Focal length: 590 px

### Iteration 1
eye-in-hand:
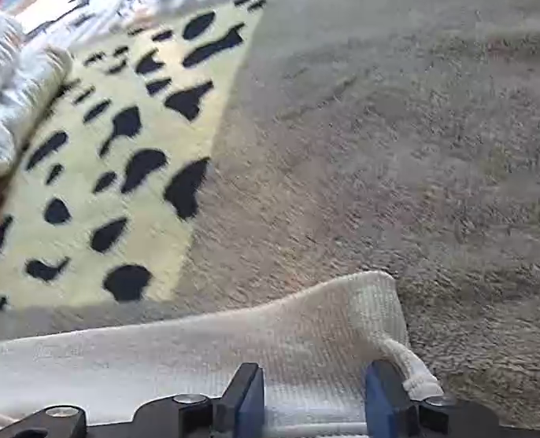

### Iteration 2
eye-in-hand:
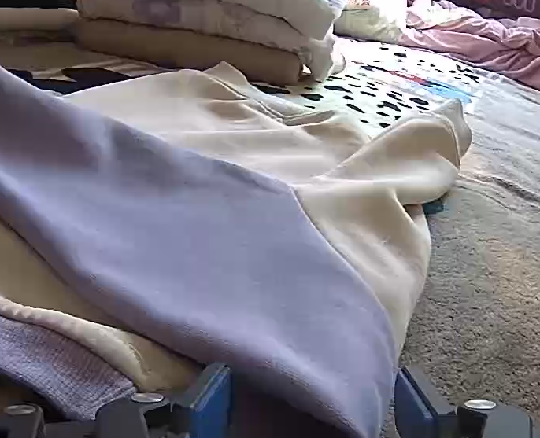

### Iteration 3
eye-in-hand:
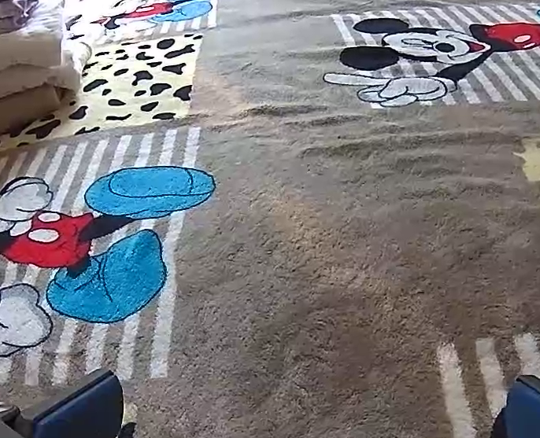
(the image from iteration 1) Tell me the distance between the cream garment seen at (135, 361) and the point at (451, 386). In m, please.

~0.094 m

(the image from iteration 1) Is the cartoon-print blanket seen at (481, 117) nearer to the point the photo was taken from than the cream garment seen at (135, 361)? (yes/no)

No.

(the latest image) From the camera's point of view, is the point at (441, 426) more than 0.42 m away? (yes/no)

No.

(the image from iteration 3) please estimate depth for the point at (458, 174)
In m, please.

Its depth is about 0.446 m.

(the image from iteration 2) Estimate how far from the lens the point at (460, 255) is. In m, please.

The point at (460, 255) sits about 0.319 m away.

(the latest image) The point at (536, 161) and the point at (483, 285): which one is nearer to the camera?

It looks like the point at (483, 285) is nearer.

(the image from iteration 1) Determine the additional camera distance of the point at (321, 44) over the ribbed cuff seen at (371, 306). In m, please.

Close to 0.146 m.

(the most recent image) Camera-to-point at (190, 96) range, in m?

Roughly 0.621 m.

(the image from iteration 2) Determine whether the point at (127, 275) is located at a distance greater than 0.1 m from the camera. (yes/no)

Yes.

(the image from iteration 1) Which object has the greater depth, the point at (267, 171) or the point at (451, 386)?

That would be the point at (267, 171).

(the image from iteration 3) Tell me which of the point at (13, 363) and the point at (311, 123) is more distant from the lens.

That's the point at (311, 123).

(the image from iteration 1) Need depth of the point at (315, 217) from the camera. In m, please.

I'd say 0.212 m.

